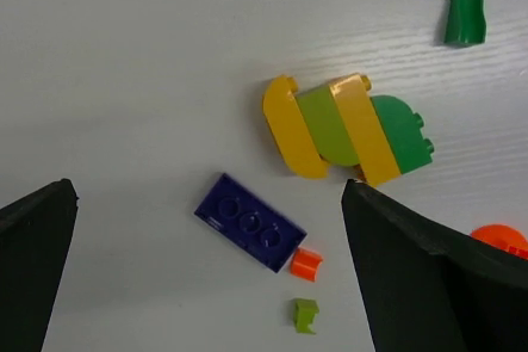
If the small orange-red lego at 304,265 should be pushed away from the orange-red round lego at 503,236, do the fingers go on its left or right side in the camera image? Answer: right
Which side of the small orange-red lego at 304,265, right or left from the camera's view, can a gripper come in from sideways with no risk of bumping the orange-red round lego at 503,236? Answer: left
